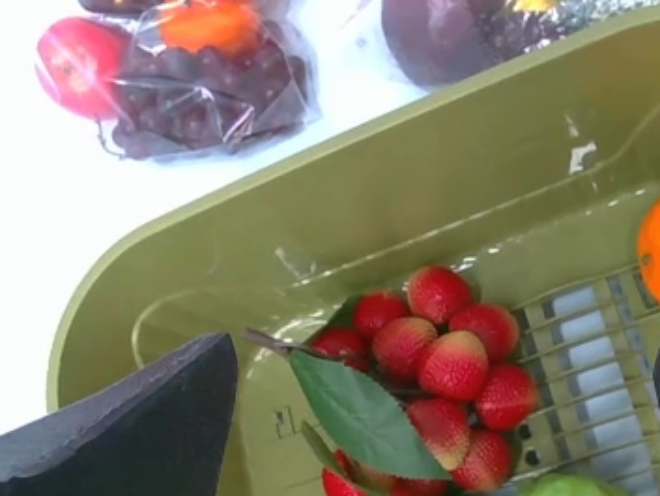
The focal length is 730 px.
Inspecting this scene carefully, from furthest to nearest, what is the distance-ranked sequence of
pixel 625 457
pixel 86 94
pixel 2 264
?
1. pixel 2 264
2. pixel 86 94
3. pixel 625 457

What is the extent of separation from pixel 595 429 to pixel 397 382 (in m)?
0.105

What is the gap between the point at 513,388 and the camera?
354 mm

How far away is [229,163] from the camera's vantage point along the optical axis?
21.03 inches

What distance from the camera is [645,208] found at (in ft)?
1.237

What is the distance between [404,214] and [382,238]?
0.021 meters

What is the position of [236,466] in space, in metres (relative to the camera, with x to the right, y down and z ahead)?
(-0.056, 0.126, 0.427)

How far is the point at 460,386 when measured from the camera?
0.345 meters

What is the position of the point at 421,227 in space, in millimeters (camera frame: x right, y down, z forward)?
(46, -11, 383)

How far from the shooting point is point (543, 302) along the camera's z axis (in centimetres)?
38.6

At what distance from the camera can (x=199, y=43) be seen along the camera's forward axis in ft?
1.651

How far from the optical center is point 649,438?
343 mm

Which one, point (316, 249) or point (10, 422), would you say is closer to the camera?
point (316, 249)

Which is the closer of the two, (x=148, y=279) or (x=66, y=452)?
(x=66, y=452)

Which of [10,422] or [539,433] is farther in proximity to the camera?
[10,422]

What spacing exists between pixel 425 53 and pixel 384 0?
0.040 m

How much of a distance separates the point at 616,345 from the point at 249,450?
21.8cm

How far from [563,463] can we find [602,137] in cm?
16.3

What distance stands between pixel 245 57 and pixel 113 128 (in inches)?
4.16

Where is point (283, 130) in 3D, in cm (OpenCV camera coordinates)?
(-3.2, -7.7, 50.8)

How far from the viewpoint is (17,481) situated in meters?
0.086

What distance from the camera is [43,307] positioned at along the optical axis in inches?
25.32

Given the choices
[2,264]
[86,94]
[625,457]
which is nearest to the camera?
[625,457]
